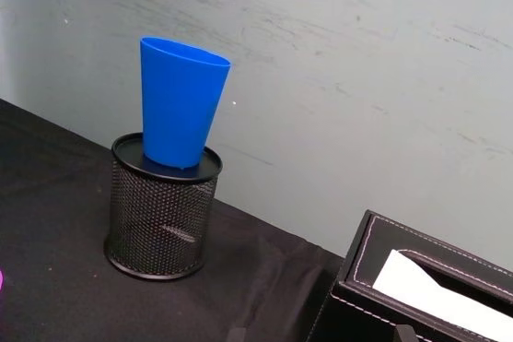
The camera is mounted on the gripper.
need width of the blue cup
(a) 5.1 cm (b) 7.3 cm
a
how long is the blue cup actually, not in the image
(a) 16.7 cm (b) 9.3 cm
b
